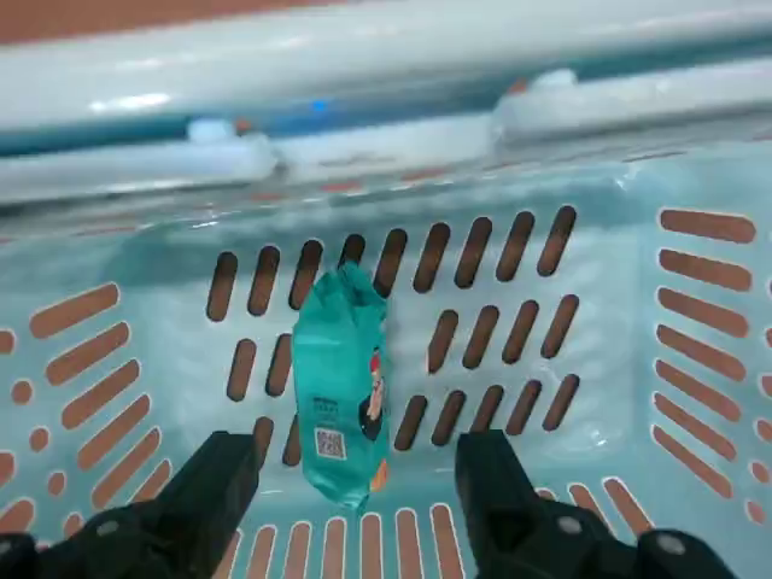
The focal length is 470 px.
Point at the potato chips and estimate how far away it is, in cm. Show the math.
Location: (339, 398)
Edge pixels: (338, 266), (342, 506)
Size in the image = sqrt((342 - 338)**2 + (506 - 266)**2) = 240 px
True size ~ 11.5 cm
Depth = focal length * true size / size in the image = 470 * 11.5 / 240 = 22.5 cm
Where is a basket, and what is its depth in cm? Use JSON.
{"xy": [676, 362], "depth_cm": 22.5}
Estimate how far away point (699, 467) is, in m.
0.217
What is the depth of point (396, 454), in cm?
26.9
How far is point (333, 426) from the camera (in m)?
0.214
